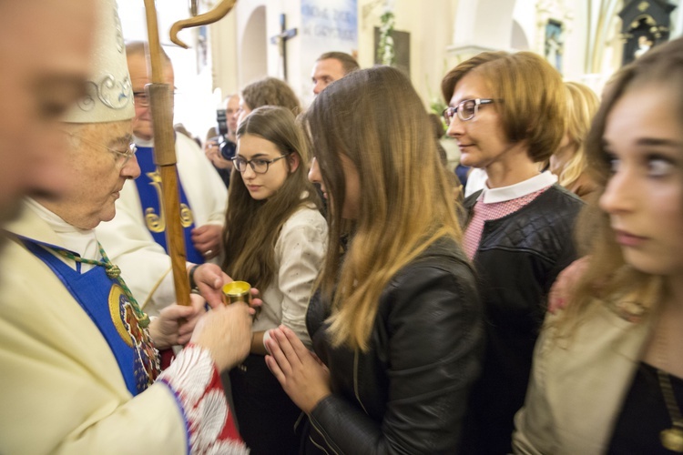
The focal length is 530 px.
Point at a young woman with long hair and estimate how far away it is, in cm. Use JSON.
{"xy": [272, 261], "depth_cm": 130.8}
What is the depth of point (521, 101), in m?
1.222
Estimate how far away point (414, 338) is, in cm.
81.1
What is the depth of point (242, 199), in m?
1.497
